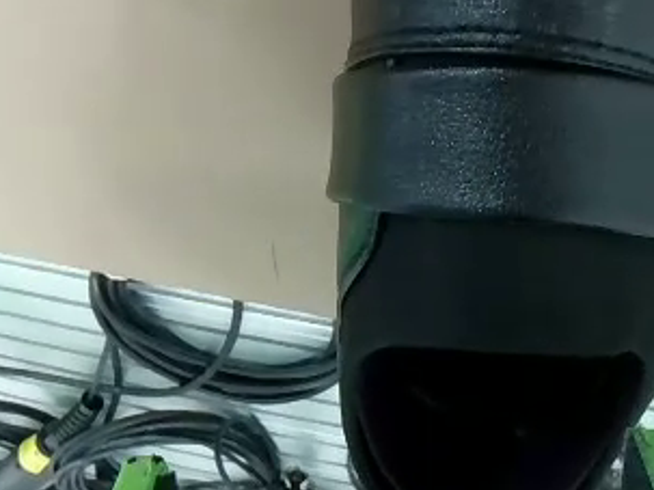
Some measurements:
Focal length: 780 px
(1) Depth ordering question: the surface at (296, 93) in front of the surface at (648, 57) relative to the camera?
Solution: no
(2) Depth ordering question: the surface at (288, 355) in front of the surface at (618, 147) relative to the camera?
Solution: no
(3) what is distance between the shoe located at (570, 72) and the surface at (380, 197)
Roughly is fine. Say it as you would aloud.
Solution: three centimetres
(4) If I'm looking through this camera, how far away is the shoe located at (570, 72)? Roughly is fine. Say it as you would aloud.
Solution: ten centimetres
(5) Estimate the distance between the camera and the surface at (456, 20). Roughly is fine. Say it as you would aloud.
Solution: ten centimetres
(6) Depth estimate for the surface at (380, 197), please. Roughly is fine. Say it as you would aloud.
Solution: eleven centimetres
